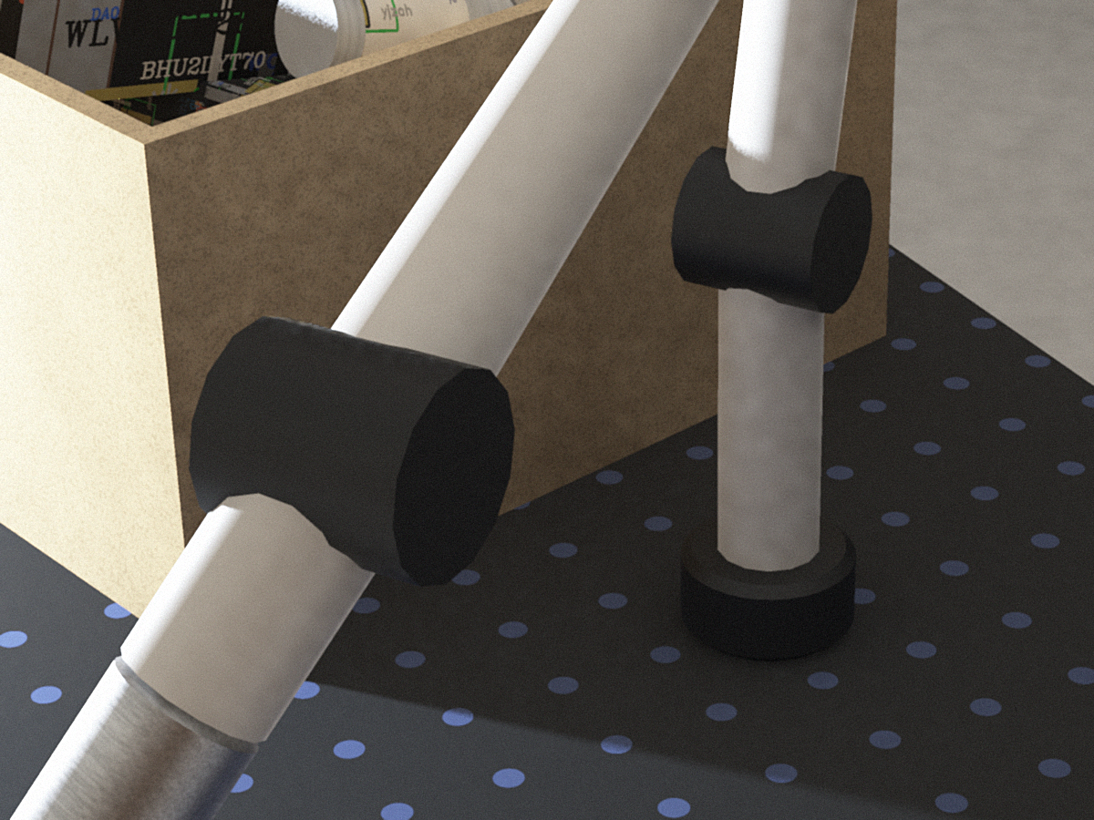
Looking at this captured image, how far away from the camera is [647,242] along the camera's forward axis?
123.1cm

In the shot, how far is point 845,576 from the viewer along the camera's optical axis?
1.119 meters

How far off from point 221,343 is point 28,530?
17.5 centimetres

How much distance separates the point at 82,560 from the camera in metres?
1.185

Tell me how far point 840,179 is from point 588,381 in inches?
8.79

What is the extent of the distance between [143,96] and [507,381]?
26.2 centimetres

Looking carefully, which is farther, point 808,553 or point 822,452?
point 822,452

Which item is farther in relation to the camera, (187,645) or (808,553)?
(808,553)

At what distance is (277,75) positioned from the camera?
1.394m

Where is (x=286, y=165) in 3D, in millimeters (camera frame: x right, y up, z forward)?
(-98, 92, 1080)

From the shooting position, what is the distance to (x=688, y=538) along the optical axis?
114.3cm

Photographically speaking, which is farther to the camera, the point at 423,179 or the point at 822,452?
the point at 822,452

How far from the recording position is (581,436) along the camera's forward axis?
124.5 centimetres

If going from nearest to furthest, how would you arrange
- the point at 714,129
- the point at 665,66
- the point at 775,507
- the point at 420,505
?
the point at 420,505
the point at 665,66
the point at 775,507
the point at 714,129

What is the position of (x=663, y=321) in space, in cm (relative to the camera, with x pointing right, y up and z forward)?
(5.1, 3.9, 125.5)

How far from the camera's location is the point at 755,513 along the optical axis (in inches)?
43.53

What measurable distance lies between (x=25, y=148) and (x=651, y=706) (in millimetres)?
321

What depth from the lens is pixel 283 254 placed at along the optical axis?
1.095 m

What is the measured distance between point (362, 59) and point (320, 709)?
0.249 m

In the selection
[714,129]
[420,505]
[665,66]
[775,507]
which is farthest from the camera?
[714,129]

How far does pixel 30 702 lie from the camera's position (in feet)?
3.649

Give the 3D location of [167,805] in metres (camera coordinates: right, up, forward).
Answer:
(-0.088, -0.092, 0.668)

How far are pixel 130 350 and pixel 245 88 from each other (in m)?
0.306
